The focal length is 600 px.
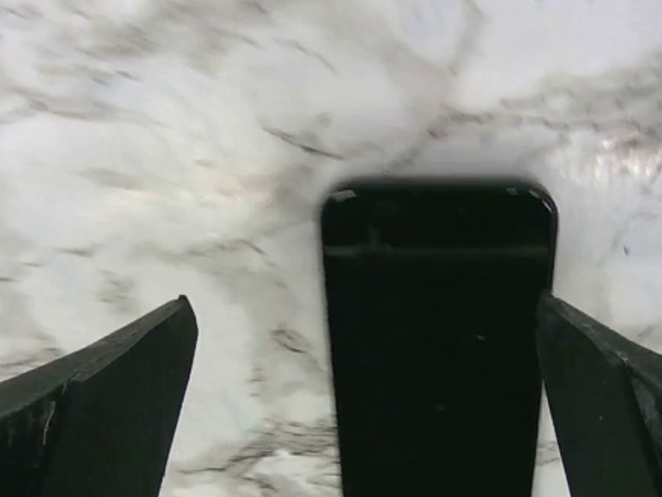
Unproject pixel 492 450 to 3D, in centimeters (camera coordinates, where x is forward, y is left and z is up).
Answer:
(20.8, -5.7, -7.2)

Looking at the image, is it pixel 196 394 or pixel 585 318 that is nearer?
pixel 585 318

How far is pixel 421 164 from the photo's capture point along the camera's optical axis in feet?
0.58

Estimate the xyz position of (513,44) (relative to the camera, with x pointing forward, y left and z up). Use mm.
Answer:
(159, -50, 56)

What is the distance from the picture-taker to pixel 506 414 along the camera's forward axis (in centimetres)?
20.0

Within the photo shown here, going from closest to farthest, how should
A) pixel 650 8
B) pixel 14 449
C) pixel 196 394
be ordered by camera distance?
pixel 14 449 < pixel 650 8 < pixel 196 394

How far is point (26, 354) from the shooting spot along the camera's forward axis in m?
0.23

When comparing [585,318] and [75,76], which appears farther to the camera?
[75,76]

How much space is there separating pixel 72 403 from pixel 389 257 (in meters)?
0.11

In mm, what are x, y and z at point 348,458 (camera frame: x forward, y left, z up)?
(220, -7, -77)

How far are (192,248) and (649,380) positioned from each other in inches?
5.89

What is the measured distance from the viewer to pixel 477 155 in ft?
0.57

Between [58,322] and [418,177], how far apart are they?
140mm

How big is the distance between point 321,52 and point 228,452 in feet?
0.51

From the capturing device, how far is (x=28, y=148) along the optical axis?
7.72 inches

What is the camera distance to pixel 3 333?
229 millimetres

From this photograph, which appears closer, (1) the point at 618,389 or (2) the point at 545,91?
(1) the point at 618,389

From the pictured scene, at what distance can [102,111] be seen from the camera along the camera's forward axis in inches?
7.35

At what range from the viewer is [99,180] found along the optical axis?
0.20 m

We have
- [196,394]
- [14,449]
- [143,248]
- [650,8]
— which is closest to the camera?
[14,449]

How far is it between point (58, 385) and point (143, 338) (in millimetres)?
27

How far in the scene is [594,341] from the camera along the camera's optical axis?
10.5cm
